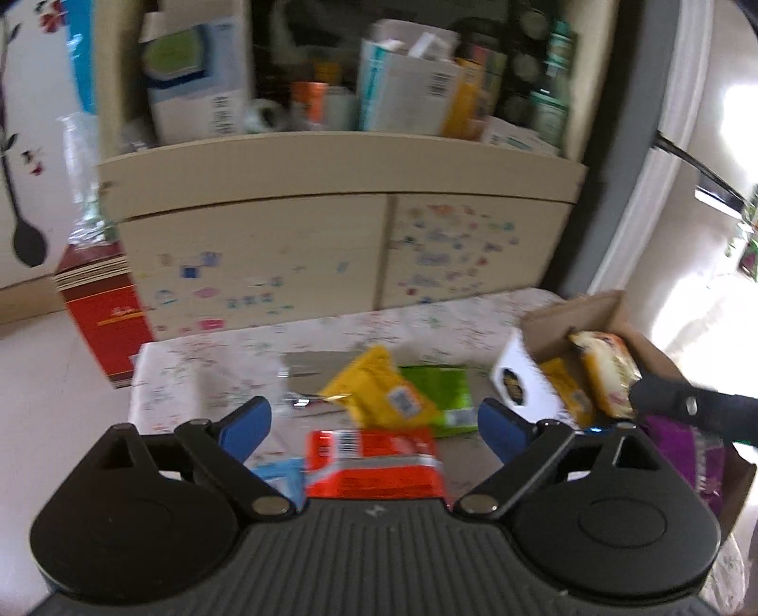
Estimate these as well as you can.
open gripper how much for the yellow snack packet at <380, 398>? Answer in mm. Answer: My estimate is 68 millimetres.
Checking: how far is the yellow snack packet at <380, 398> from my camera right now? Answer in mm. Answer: That's 273 millimetres.
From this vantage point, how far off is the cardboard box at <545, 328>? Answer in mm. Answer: I'd say 308 millimetres.
